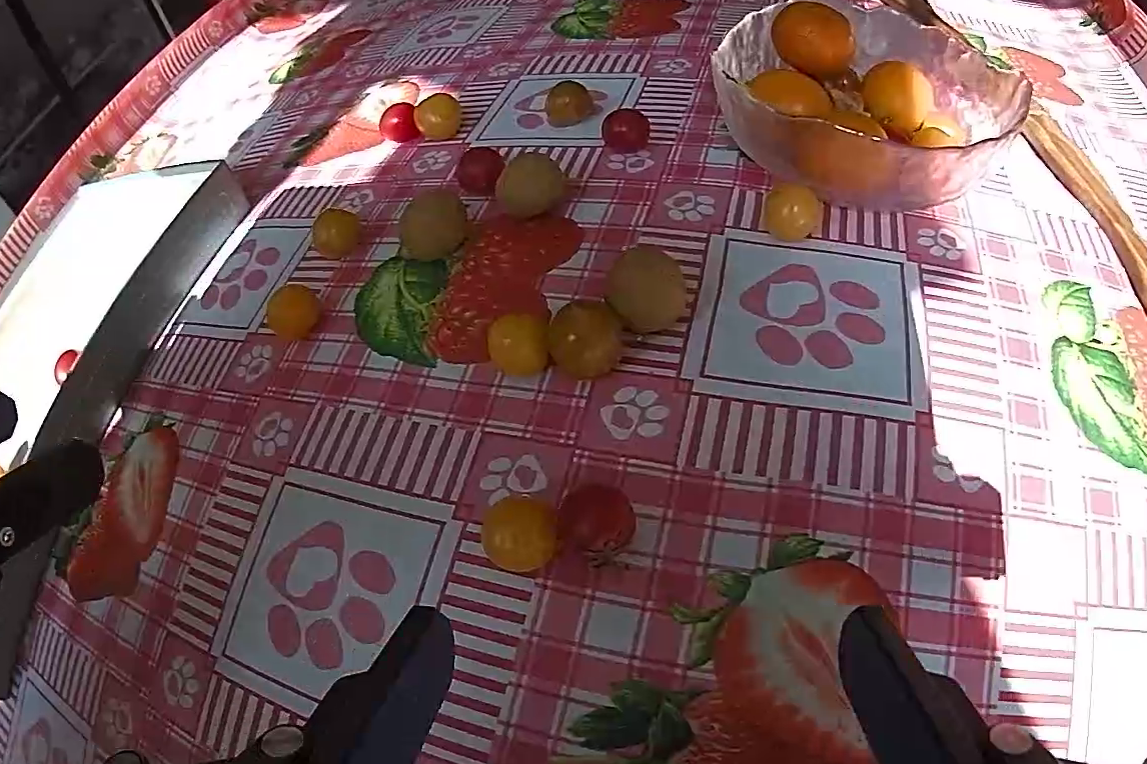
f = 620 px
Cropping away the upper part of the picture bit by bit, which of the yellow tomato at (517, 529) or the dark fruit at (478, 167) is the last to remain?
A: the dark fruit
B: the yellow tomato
B
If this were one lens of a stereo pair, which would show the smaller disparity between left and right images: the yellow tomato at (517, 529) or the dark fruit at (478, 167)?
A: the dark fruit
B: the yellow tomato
A
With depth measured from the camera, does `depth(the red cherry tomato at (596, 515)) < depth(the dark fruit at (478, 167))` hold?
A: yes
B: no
A
